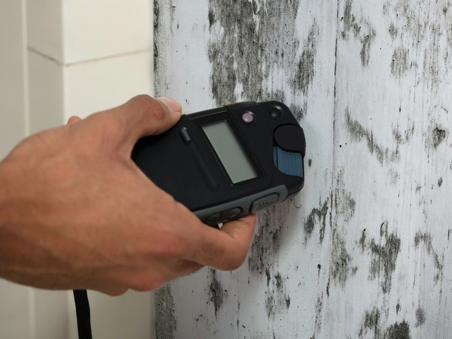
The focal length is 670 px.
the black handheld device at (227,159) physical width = 75 mm
